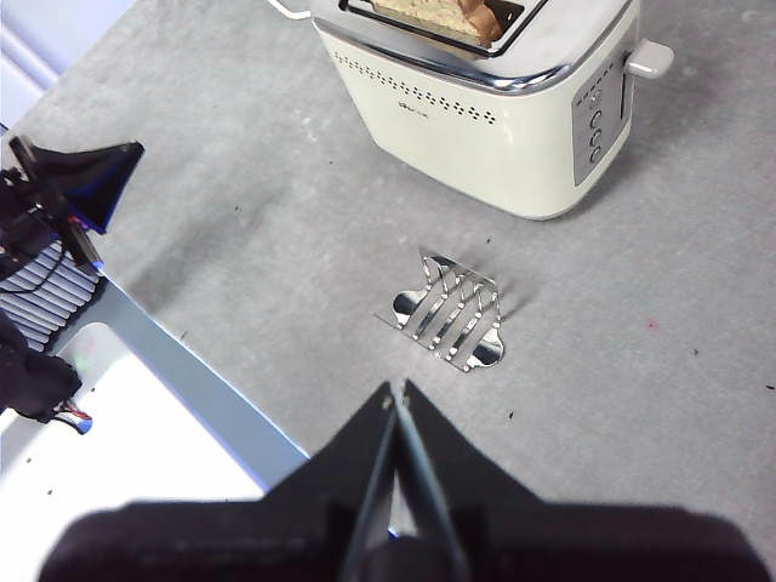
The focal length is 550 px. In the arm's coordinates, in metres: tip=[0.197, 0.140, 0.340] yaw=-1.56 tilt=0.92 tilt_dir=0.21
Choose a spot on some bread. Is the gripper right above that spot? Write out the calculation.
Bread: at (467, 21)
Spot straight below the gripper: (505, 548)
Gap right in the image: about 0.015 m (measured in the arm's xy plane; from this camera angle, the point appears left of the landing spot)
Gap up in the image: about 0.305 m
Image right, in the arm's axes = (cos(yaw), sin(yaw)) = (cos(-1.56), sin(-1.56)) = (0.011, -1.000)
Image up, in the arm's axes = (-sin(yaw), cos(yaw)) = (1.000, 0.011)
Move = gap right * image right + gap up * image up = 0.015 * (0.011, -1.000) + 0.305 * (1.000, 0.011) = (0.305, -0.012) m
Goal = tip + move = (0.197, 0.140) + (0.305, -0.012) = (0.502, 0.128) m
Distance to move = sqrt(0.305^2 + (-0.012)^2) = 0.305 m
Lined up (within 0.02 m)? 0.305 >= 0.02, so no
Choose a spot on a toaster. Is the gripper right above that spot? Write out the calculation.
Toaster: at (515, 120)
Spot straight below the gripper: (505, 548)
Gap right in the image: about 0.041 m
Gap up in the image: about 0.253 m
Image right, in the arm's axes = (cos(yaw), sin(yaw)) = (cos(-1.56), sin(-1.56)) = (0.011, -1.000)
Image up, in the arm's axes = (-sin(yaw), cos(yaw)) = (1.000, 0.011)
Move = gap right * image right + gap up * image up = 0.041 * (0.011, -1.000) + 0.253 * (1.000, 0.011) = (0.253, -0.038) m
Goal = tip + move = (0.197, 0.140) + (0.253, -0.038) = (0.450, 0.102) m
Distance to move = sqrt(0.253^2 + (-0.038)^2) = 0.256 m
Lined up (within 0.02 m)? 0.256 >= 0.02, so no
